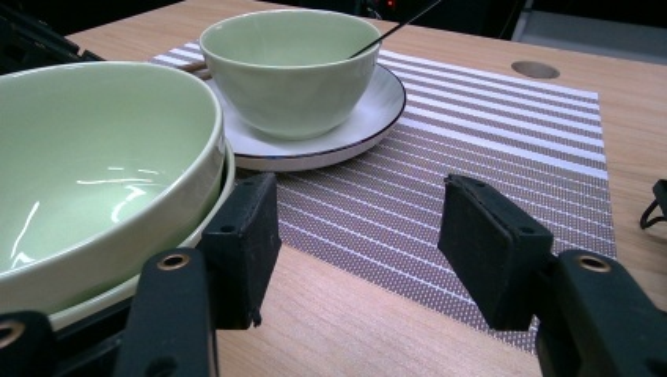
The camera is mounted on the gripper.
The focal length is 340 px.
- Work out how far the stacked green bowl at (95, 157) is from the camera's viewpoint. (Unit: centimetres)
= 17.1
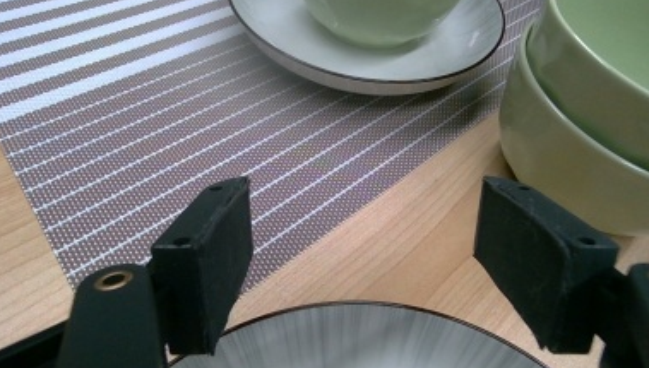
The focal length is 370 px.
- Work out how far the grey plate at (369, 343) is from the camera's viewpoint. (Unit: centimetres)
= 12.1
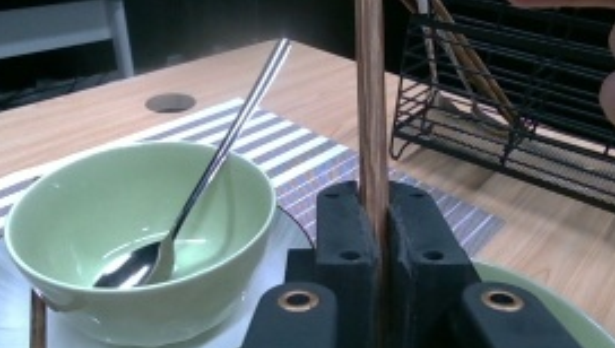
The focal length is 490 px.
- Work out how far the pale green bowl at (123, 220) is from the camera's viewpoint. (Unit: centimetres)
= 28.1
